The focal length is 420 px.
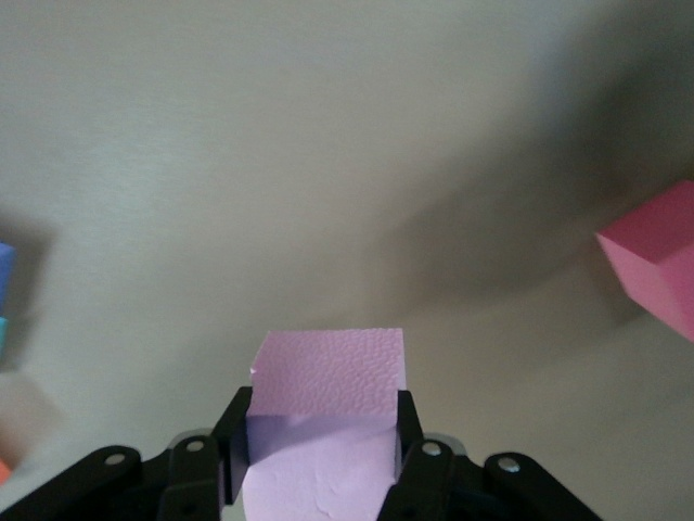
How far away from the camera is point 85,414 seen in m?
0.340

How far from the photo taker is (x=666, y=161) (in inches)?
10.10

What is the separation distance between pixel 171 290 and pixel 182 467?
8.28 inches

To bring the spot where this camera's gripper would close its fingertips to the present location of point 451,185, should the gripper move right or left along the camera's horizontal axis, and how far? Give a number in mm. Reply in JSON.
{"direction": "right", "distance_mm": 74}

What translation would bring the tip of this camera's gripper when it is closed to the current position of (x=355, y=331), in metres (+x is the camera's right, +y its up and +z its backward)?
(0.012, 0.034, -0.013)

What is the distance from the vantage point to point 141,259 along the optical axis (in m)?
0.286

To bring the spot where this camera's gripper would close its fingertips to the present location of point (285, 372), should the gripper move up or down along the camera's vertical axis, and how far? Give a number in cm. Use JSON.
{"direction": "up", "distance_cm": 2.3}

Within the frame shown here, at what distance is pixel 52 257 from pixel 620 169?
0.378 meters

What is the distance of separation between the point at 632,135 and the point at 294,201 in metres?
0.210

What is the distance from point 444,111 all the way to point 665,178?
0.147 meters

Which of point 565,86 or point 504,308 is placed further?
point 504,308

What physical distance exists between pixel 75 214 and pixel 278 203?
0.443 ft

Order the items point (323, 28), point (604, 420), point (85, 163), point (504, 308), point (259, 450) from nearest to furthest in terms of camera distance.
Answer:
point (259, 450), point (323, 28), point (85, 163), point (504, 308), point (604, 420)

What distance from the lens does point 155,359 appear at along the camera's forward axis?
0.318 m

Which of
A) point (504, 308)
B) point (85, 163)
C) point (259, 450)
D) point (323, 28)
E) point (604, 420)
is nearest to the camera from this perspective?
point (259, 450)

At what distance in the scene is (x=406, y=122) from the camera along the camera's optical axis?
250 mm

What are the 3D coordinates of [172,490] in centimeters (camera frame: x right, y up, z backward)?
(-3.8, -4.9, -9.0)

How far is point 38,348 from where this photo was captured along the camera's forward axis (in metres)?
0.316

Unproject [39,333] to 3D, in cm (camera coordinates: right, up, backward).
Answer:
(-23.2, -5.1, -31.1)

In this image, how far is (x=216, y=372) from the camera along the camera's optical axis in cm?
32.2

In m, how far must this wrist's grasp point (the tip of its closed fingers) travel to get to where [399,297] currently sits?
0.143

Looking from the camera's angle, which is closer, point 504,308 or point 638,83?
point 638,83

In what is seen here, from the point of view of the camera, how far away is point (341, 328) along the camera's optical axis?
305mm

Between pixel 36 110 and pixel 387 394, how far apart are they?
0.266 m

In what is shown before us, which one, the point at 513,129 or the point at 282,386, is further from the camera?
the point at 513,129

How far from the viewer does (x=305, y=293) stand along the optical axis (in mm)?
295

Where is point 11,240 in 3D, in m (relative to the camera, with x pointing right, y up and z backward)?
(-0.230, 0.017, -0.282)
